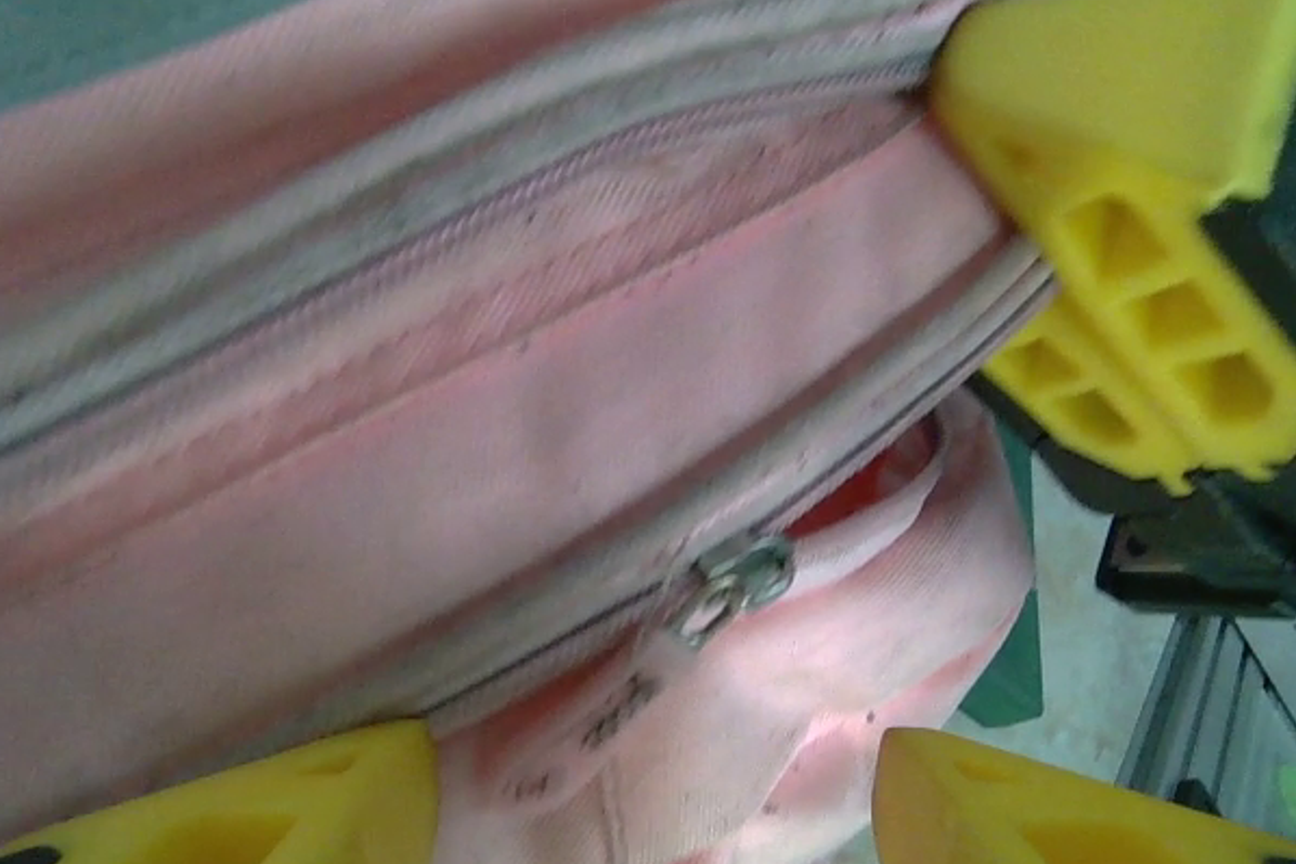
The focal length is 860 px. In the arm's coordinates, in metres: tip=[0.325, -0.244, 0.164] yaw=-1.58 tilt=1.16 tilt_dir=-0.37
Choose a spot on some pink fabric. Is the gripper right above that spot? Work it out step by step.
Pink fabric: pixel (733, 784)
Where the gripper would land: (577, 790)
Error right in the image ≈ 0.026 m
Error up in the image ≈ 0.003 m
Image right, in the arm's axes = (cos(yaw), sin(yaw)) = (cos(-1.58), sin(-1.58)) = (-0.009, -1.000)
Image up, in the arm's axes = (-sin(yaw), cos(yaw)) = (1.000, -0.009)
Move = error right × image right + error up × image up = 0.026 × (-0.009, -1.000) + 0.003 × (1.000, -0.009) = (0.003, -0.026) m
New position = tip + move = (0.325, -0.244) + (0.003, -0.026) = (0.328, -0.270) m
Length of the move = √(0.003² + (-0.026)²) = 0.026 m
Lined up (within 0.02 m)? 0.026 ≥ 0.02, so no
